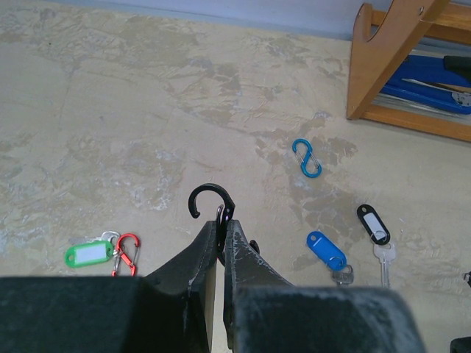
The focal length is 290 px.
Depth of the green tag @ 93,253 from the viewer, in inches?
11.4 in
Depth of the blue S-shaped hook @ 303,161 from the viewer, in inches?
13.4 in
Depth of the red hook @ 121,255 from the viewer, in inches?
11.4 in
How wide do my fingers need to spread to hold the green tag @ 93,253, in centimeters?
2.1 cm
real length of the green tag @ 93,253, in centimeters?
4.9 cm
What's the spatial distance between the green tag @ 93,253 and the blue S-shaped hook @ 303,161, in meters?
0.250 m
